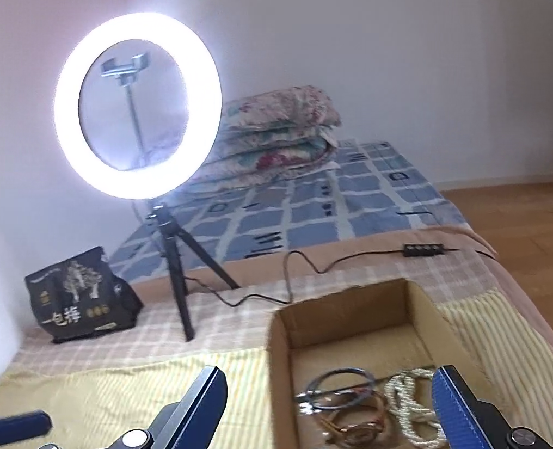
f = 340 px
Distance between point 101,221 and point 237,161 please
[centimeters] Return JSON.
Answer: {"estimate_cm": 52.0}
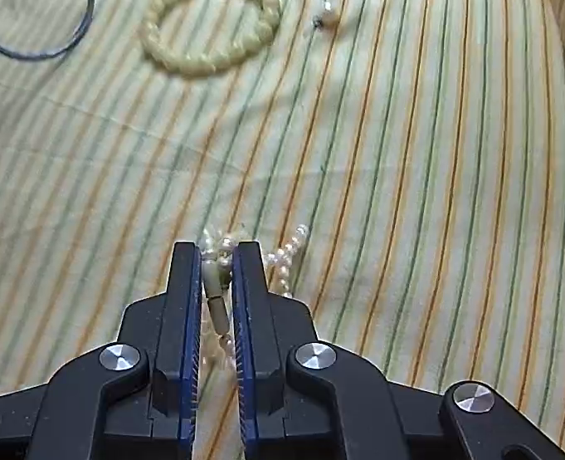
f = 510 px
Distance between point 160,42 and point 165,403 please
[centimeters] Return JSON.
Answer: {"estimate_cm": 17.8}
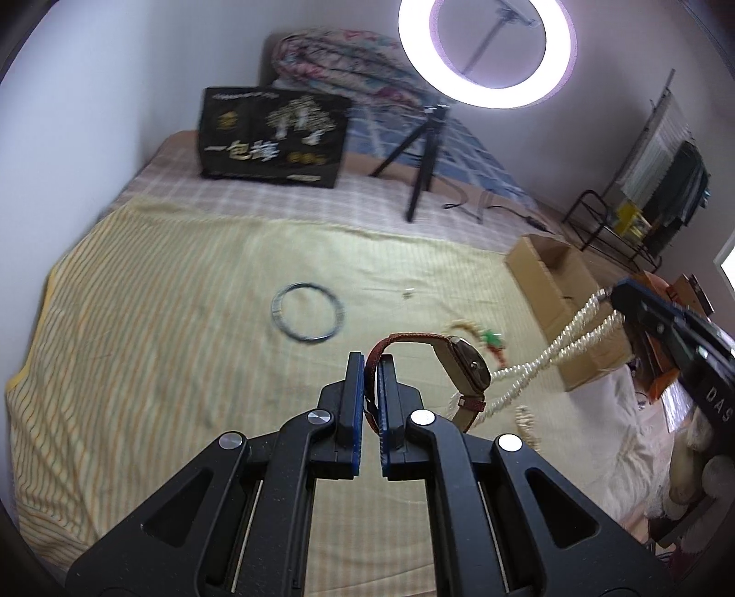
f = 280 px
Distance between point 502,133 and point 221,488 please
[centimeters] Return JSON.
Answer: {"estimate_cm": 199.7}
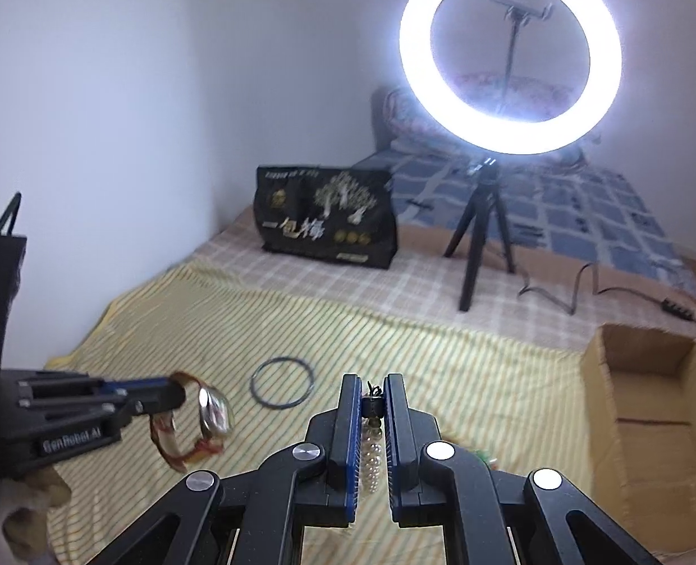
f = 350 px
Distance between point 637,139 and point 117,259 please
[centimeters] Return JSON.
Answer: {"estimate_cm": 184.9}
